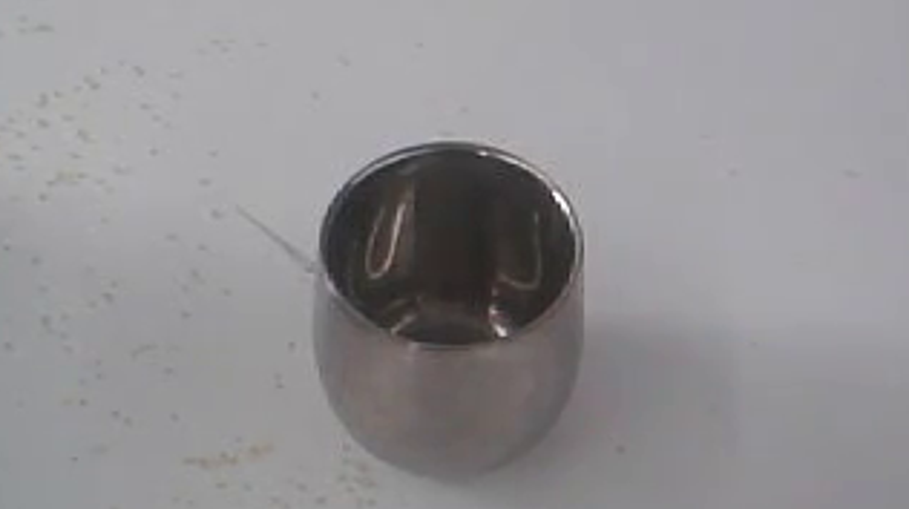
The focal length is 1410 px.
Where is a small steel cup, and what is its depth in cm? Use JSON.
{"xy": [453, 242], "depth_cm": 40.1}
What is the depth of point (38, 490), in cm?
41.3
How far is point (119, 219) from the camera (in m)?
0.465
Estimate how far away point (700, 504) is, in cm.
41.0
